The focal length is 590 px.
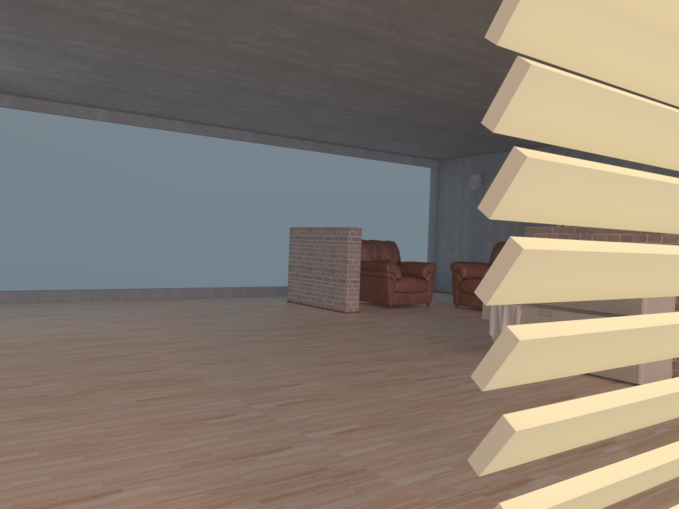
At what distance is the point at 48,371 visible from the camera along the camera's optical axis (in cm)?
364

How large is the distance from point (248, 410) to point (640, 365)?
253 cm

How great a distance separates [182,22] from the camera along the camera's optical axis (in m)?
4.40

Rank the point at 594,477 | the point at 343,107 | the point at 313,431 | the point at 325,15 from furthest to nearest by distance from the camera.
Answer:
the point at 343,107
the point at 325,15
the point at 313,431
the point at 594,477

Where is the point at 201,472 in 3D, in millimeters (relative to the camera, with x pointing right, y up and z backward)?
(-508, -801, -2162)

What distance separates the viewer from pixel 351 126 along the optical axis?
809cm

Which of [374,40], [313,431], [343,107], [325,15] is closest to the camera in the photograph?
[313,431]

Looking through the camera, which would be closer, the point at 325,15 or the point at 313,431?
the point at 313,431

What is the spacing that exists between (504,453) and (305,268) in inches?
297

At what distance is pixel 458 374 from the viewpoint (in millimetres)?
3987

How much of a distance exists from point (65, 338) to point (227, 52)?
2.76m

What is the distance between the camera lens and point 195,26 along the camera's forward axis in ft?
14.7

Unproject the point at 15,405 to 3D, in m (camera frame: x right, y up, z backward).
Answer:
(-1.60, -0.75, -2.90)

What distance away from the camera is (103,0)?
4043mm

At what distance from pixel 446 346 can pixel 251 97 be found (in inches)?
141

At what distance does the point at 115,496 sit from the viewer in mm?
1935

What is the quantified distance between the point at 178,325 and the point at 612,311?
3.84 meters

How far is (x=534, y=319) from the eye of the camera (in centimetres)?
419

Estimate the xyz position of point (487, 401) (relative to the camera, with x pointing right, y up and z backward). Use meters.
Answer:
(0.83, -0.83, -3.31)

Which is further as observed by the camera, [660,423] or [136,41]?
[136,41]

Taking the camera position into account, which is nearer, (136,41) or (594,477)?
(594,477)

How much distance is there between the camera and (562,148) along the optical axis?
890 cm

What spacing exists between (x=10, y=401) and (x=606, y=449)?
2.86m
